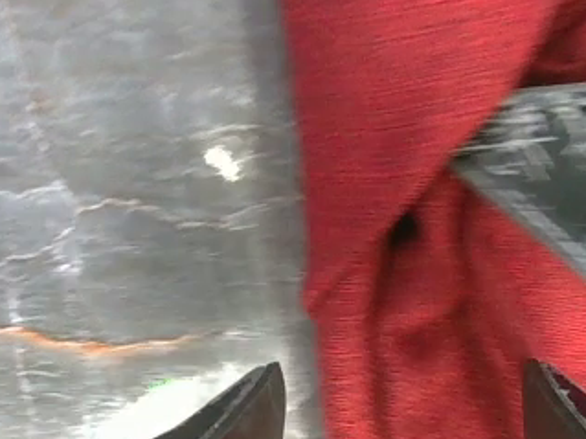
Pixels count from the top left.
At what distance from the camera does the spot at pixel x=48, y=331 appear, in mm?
around 145 mm
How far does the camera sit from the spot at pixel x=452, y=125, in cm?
around 12.9 cm
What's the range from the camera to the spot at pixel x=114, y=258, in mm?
around 146 mm
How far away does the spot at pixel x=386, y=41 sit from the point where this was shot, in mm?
around 131 mm
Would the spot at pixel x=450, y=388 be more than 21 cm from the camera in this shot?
nope
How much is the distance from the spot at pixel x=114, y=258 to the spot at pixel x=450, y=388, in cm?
around 8.1 cm
